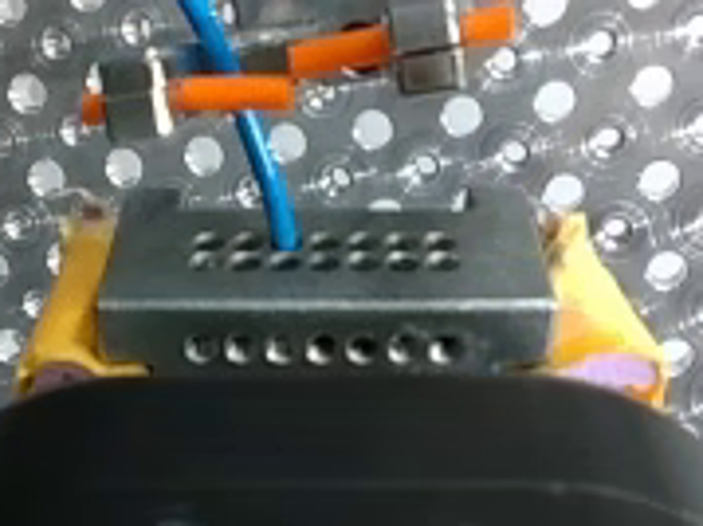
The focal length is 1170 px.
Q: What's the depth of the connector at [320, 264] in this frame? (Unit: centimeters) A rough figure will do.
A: 15cm
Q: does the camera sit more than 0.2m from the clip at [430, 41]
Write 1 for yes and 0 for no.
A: 0
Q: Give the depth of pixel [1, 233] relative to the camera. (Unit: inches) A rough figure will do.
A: 11in
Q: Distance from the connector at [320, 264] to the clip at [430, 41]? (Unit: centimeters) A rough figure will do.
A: 3cm
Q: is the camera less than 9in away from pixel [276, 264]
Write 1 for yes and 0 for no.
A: 1
